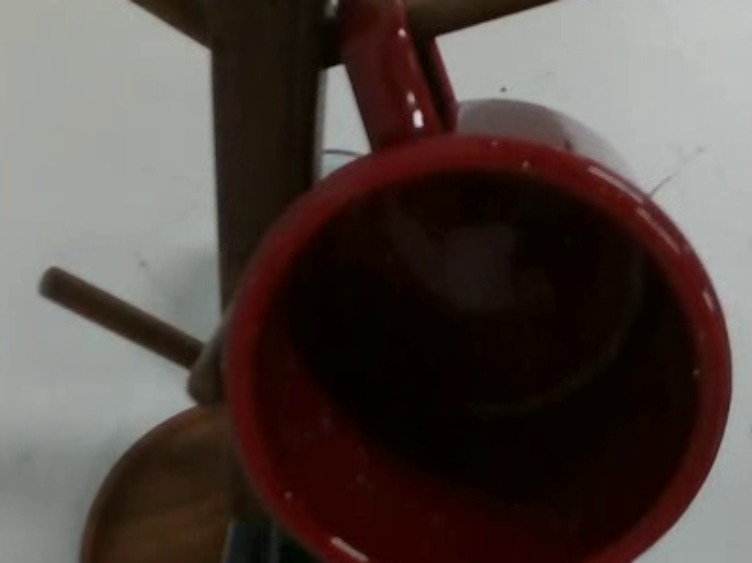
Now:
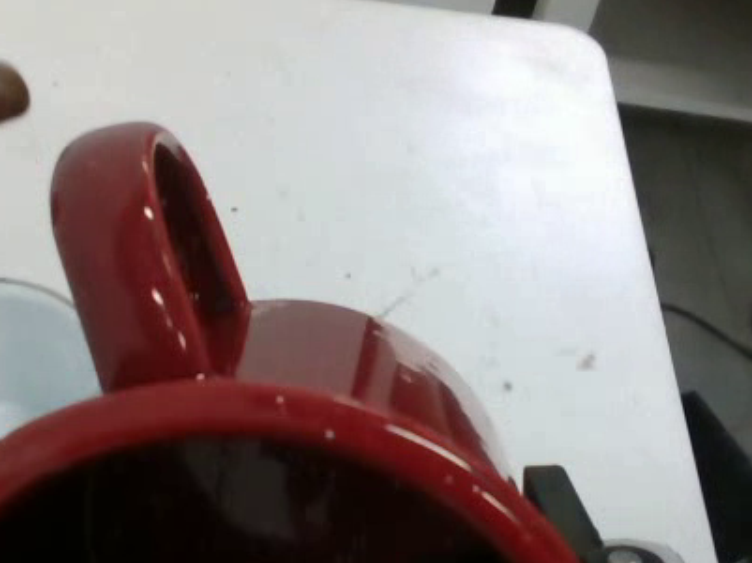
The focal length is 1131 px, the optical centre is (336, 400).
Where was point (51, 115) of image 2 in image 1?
hidden
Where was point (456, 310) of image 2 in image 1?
[721, 189]
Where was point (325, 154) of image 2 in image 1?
[584, 35]
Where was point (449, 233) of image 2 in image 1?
[710, 113]
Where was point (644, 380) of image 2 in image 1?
out of view
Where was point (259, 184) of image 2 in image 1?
[522, 65]
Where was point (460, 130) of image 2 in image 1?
[715, 9]
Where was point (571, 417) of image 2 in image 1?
out of view
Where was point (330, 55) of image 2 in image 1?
out of view
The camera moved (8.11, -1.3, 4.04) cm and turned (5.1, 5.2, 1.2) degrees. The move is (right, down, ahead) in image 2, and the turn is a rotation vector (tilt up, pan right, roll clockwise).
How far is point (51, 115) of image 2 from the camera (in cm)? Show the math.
Same point in image 1: hidden, so can't triangulate
Estimated depth ≈ 60.1 cm
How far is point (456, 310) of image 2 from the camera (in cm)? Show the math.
Same point in image 1: (721, 189)
Lens distortion: small
Corrected for the turn = (721, 189) rotated by (-5.1, -5.2, -1.2) degrees = (602, 289)
Parallax in x = 602 − 456 = 146 px
Pixels from centre = 602 − 336 = 266 px
Depth = (focal length × move right − pixels from centre × move ahead) ÷ parallax = (1131 × 8.11 − 266 × 4.04) ÷ 146 = (9172.41 − 1074.64) ÷ 146 = 8097.77 ÷ 146 = 55.5 cm
